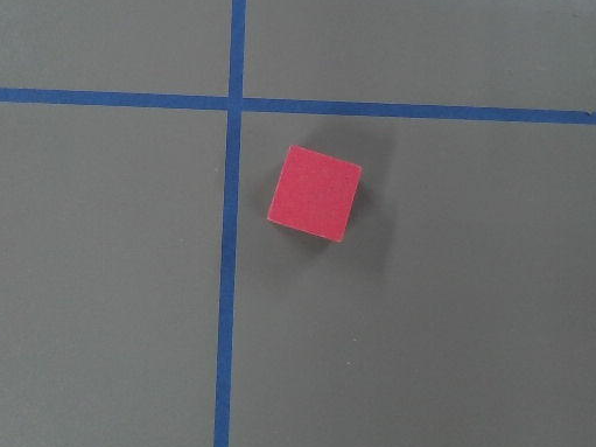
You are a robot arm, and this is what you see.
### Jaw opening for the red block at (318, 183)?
Around 4.8cm

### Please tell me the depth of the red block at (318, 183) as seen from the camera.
Around 34.5cm

